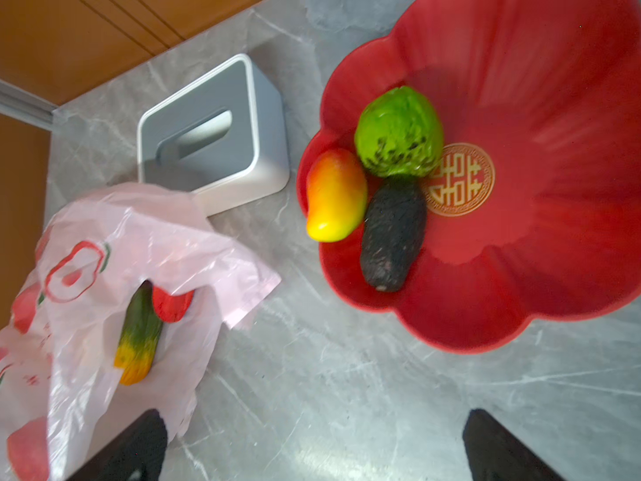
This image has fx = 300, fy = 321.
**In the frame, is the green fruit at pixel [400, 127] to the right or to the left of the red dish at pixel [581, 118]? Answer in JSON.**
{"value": "left"}

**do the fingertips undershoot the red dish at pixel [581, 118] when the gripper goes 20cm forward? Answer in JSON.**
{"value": false}

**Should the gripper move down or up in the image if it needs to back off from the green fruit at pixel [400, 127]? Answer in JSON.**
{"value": "down"}

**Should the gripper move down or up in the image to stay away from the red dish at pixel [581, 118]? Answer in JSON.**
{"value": "down"}

